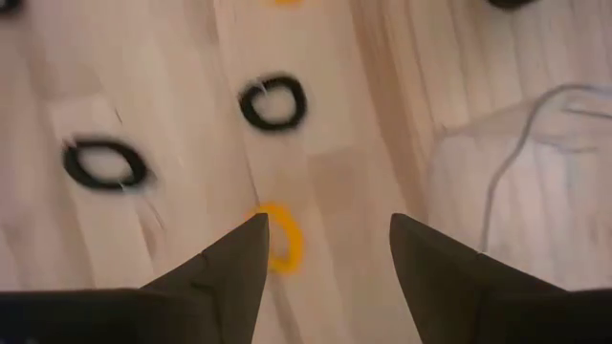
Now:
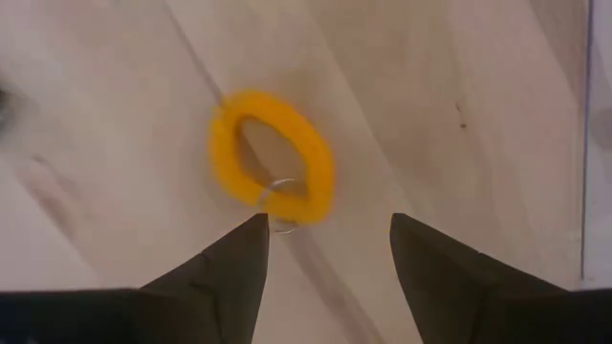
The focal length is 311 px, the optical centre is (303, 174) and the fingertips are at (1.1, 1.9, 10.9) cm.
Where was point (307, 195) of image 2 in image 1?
[287, 258]
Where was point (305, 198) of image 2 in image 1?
[285, 260]
